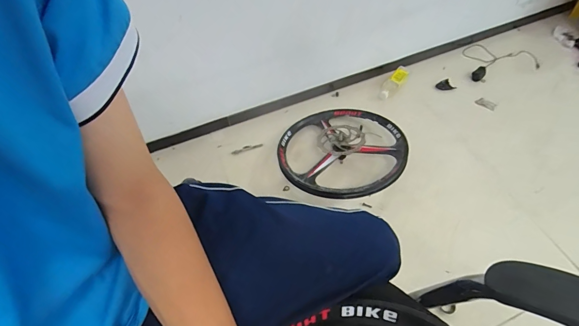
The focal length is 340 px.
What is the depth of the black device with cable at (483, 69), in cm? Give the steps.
Edge pixels: (470, 75), (538, 61)
True size ≈ 29.6 cm
Size in pixels = √((538 − 470)² + (75 − 61)²) = 69 px
Distance = focal length × true size / size in pixels = 340 × 29.6 / 69 = 145.9 cm
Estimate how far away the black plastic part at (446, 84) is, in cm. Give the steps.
Edge pixels: (435, 85), (456, 88)
True size ≈ 8.6 cm
Size in pixels = √((456 − 435)² + (88 − 85)²) = 21 px
Distance = focal length × true size / size in pixels = 340 × 8.6 / 21 = 139.2 cm
